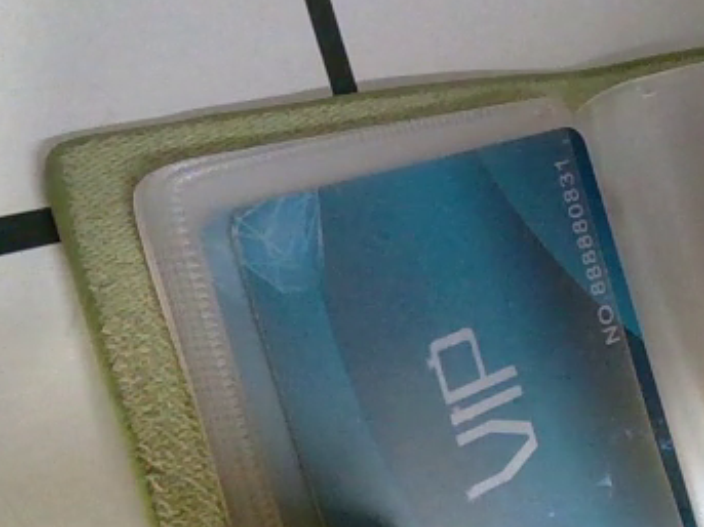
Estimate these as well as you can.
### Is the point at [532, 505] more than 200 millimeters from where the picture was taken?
No

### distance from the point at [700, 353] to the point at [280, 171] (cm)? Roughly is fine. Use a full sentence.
The 3D distance between the point at [700, 353] and the point at [280, 171] comes to 7 centimeters.

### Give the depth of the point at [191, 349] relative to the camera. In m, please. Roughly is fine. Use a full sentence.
The point at [191, 349] has a depth from the camera of 0.09 meters.

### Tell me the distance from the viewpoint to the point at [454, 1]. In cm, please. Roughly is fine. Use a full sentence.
From the viewpoint of this photo, the point at [454, 1] is 12 centimeters away.

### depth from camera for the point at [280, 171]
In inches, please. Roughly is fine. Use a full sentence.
Seen from the camera, the point at [280, 171] lies at a depth of 4 inches.

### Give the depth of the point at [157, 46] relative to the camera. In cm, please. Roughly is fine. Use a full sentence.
In this image, the depth of the point at [157, 46] is roughly 10 centimeters.

